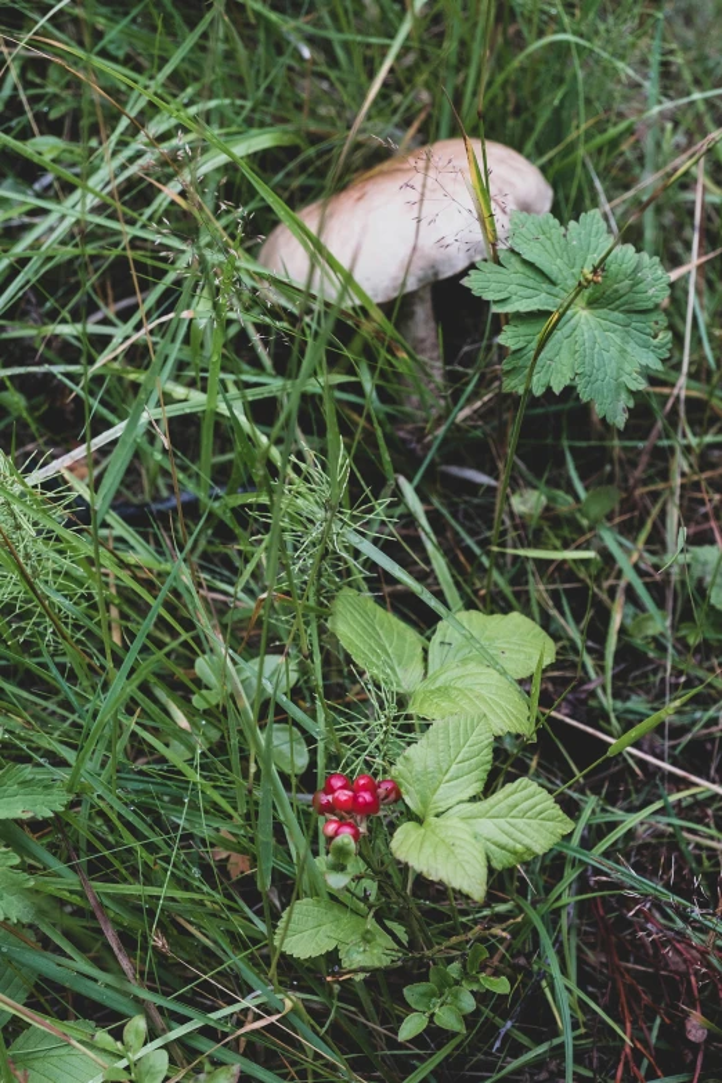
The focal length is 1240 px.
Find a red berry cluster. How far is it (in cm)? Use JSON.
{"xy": [353, 802], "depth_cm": 37.4}
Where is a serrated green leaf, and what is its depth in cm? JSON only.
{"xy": [592, 318], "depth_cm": 47.4}
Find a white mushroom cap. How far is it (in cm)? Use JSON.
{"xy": [408, 221], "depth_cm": 51.1}
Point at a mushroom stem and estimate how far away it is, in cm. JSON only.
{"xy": [423, 342], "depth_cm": 59.5}
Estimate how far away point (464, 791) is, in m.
0.39
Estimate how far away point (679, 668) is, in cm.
52.0
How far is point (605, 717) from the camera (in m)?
0.52
